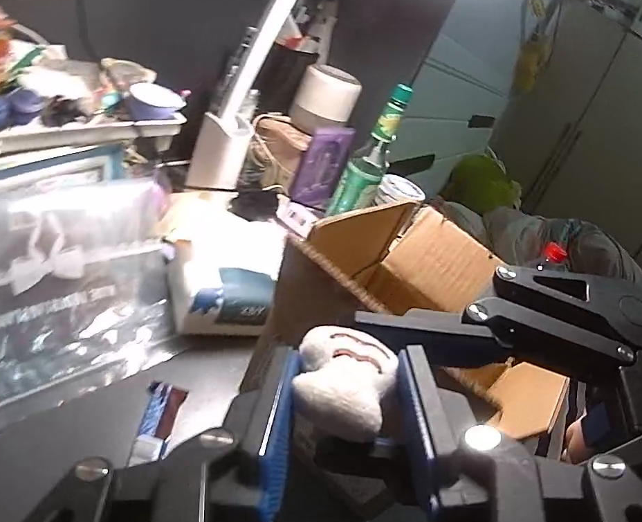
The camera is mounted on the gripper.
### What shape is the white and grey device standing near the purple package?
Roughly cylindrical, with rounded edges.

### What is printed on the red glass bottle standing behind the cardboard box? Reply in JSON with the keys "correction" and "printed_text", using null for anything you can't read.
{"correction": "The glass bottle behind the cardboard box is green, not red.", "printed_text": null}

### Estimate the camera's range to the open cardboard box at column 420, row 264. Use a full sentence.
From the viewpoint of this photo, the open cardboard box at column 420, row 264 is 373 mm away.

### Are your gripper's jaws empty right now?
No, they're holding something.

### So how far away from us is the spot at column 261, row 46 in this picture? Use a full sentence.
From the lens, the spot at column 261, row 46 is about 415 mm away.

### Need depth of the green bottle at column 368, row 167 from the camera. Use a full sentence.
The green bottle at column 368, row 167 appears at a camera distance of 522 mm.

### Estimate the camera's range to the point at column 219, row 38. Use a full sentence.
The photo places the point at column 219, row 38 at a depth of 536 mm.

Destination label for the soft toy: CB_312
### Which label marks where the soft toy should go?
The soft toy should go to the place labelled CB_312.

